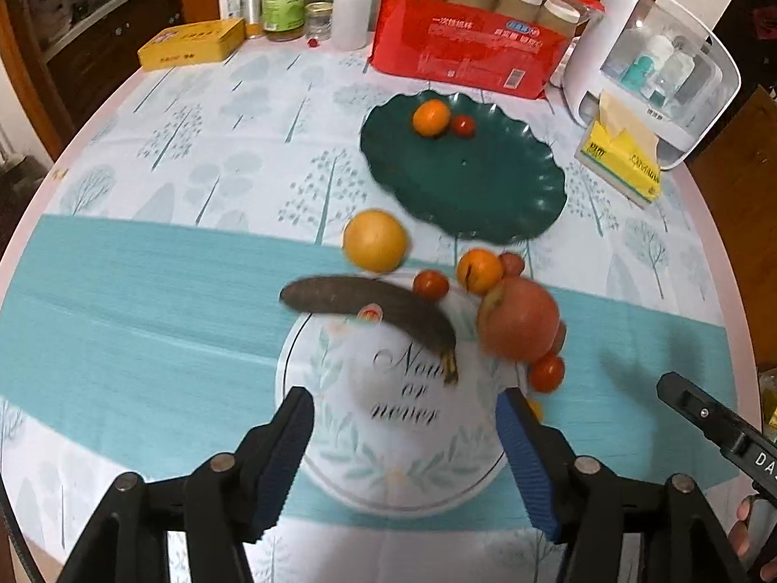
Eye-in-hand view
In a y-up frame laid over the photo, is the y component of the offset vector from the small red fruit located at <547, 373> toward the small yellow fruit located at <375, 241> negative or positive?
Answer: Positive
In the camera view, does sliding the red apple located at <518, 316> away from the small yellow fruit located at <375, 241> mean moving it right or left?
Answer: Right
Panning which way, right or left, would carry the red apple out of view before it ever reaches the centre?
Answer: Left
